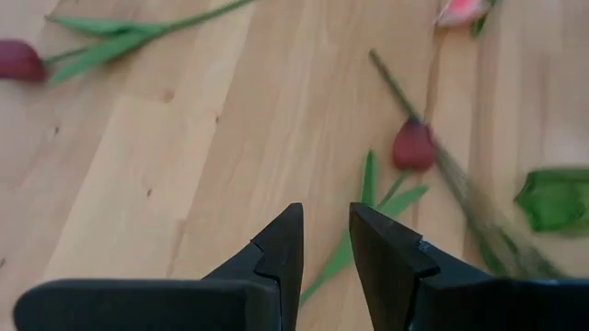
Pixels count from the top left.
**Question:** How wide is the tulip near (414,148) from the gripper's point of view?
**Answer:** 1.3 in

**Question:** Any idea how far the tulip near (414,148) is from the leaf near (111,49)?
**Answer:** 11.3 in

